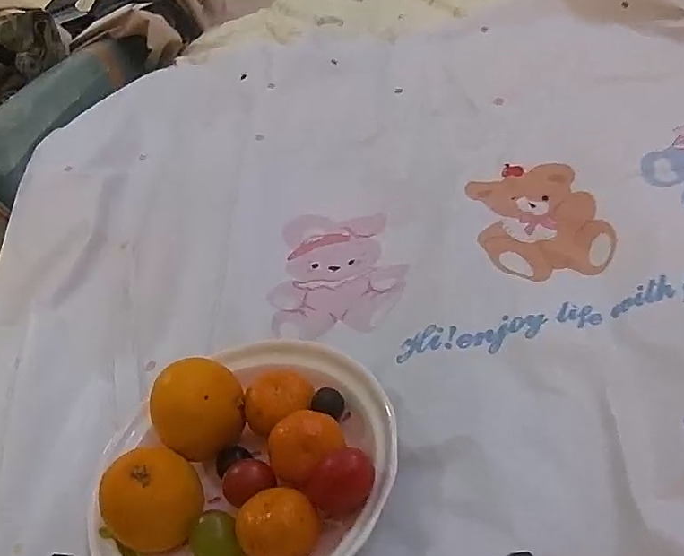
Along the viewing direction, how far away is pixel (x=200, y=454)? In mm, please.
approx. 311 mm
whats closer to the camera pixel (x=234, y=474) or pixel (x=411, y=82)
pixel (x=234, y=474)
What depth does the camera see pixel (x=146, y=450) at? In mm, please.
approx. 291 mm
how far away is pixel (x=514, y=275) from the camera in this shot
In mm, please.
approx. 365 mm
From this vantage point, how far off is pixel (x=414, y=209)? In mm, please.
approx. 457 mm
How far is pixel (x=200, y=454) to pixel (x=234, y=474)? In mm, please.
approx. 33 mm
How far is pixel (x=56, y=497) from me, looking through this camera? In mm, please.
approx. 321 mm
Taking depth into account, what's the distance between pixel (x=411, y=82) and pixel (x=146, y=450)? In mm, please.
approx. 526 mm
